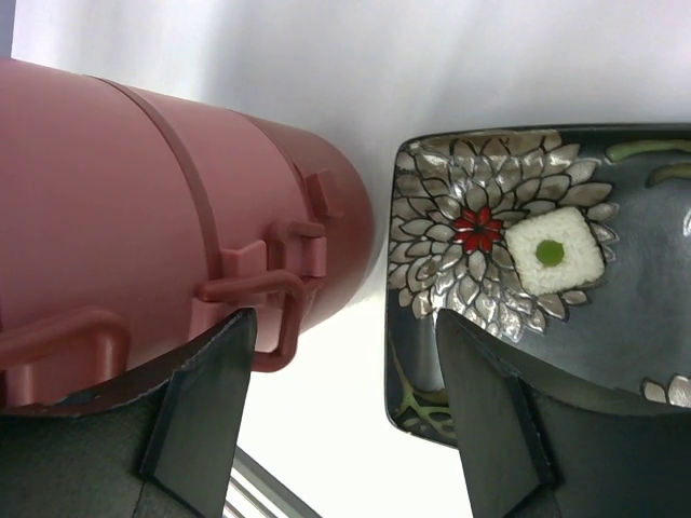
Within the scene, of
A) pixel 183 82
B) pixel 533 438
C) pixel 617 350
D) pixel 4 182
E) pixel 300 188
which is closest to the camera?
pixel 533 438

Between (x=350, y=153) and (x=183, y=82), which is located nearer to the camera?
(x=350, y=153)

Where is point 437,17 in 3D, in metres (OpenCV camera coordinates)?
(0.054, -0.149, 0.255)

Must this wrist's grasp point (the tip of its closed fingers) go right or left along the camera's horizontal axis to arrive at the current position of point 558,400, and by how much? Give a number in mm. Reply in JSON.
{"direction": "right", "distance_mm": 37}

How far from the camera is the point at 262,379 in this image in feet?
1.185

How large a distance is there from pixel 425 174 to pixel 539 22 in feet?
0.335

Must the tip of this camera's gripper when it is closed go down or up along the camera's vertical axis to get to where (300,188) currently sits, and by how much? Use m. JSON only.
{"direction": "up", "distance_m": 0.055}

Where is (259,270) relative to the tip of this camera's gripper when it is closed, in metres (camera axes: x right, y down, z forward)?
(-0.030, -0.017, 0.001)

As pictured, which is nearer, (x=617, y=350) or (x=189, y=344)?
(x=189, y=344)

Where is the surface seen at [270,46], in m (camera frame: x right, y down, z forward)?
(-0.058, -0.160, 0.309)

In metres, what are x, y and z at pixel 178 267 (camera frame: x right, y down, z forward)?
(-0.051, 0.001, 0.126)

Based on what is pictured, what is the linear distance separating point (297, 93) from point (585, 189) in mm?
201

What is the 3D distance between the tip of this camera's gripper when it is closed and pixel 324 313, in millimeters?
104

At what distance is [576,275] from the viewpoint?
0.215 metres

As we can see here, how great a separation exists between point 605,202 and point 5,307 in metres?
0.251

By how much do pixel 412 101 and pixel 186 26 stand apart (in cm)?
20.8

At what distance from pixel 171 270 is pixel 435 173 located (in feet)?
0.574

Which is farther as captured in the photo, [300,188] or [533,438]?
[300,188]

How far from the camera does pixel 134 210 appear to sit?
12.1 cm

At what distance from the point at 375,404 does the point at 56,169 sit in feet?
0.860

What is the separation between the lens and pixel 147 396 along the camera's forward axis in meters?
0.075

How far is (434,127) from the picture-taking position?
0.266m

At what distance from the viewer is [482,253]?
0.843 ft

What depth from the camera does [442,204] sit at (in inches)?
10.21

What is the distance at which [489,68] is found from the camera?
0.246 meters

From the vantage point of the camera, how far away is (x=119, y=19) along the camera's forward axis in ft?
1.222

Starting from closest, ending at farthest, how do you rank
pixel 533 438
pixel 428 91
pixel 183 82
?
pixel 533 438 → pixel 428 91 → pixel 183 82
